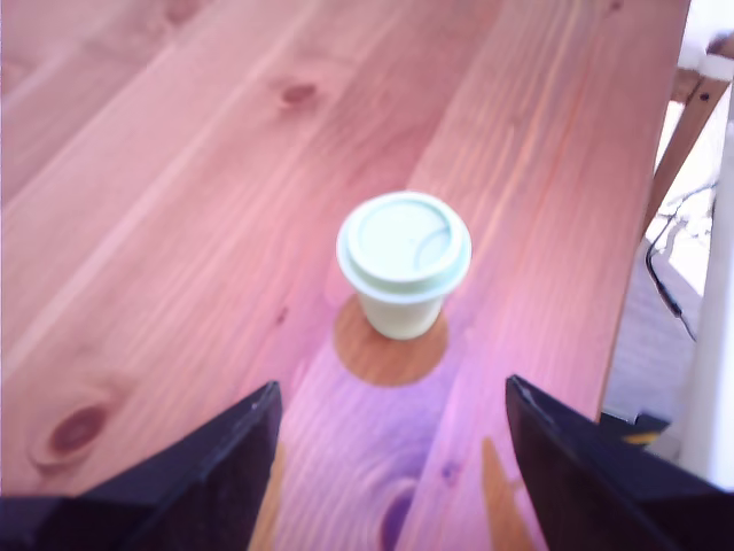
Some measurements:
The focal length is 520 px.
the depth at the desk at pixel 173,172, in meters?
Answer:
0.209 meters
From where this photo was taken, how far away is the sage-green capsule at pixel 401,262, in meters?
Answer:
0.138 meters
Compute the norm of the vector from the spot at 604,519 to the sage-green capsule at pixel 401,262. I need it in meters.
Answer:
0.076 meters
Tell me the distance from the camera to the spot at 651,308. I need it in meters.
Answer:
1.066 meters
